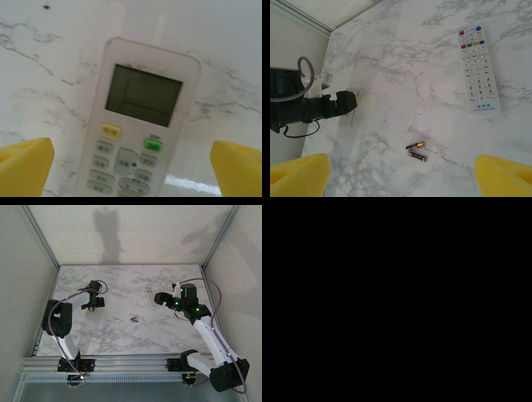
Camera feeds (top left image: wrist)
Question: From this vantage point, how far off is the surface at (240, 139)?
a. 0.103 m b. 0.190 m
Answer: a

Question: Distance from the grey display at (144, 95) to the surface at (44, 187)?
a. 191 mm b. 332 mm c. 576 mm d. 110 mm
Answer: d

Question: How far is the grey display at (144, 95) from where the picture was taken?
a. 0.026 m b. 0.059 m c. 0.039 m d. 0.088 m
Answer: d

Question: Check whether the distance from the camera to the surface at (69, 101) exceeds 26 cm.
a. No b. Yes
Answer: a

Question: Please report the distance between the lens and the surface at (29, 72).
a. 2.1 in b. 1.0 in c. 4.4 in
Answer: c

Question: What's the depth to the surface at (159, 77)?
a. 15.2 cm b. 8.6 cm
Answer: b

